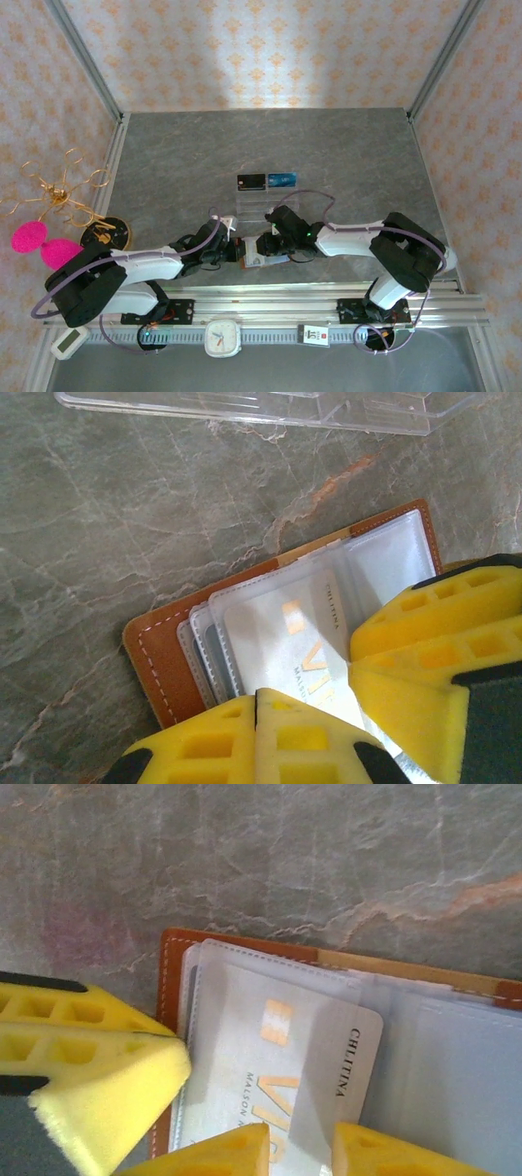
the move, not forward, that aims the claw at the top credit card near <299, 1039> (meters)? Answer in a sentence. The move is 0.001 m left and 0.021 m up.
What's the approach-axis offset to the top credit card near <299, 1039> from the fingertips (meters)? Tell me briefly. About 0.013 m along the axis.
